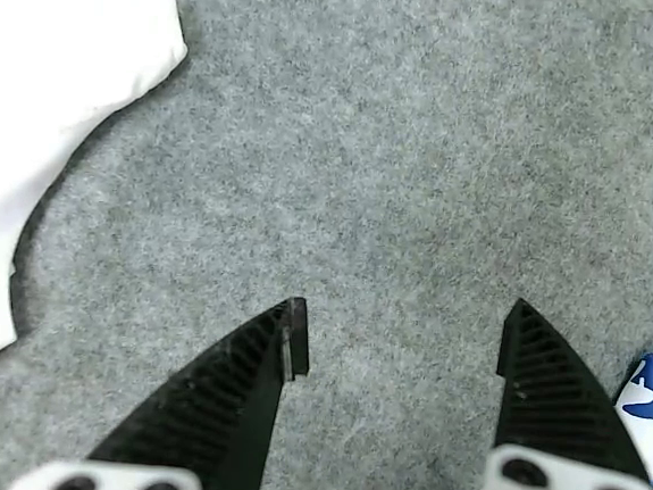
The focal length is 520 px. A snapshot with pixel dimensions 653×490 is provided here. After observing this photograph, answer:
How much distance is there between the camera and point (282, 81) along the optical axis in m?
0.197

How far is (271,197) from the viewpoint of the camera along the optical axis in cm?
20.0

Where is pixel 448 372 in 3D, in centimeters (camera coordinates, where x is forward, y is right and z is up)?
(21.8, 5.1, -5.3)

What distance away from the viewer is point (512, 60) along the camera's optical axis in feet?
0.690

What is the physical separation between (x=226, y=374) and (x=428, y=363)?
0.132 meters

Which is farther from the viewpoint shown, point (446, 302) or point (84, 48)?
point (446, 302)

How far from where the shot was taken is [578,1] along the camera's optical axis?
21.3cm

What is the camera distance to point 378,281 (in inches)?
8.26

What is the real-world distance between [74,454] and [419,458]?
5.35 inches

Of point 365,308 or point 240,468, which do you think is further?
point 365,308

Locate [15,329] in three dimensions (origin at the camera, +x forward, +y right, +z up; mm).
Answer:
(190, -113, -31)

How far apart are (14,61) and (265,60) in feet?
0.276

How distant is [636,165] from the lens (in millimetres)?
223

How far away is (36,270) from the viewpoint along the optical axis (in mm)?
189

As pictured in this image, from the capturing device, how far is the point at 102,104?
17.4cm

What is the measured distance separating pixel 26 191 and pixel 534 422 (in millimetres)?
175

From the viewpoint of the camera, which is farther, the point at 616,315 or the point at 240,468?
the point at 616,315
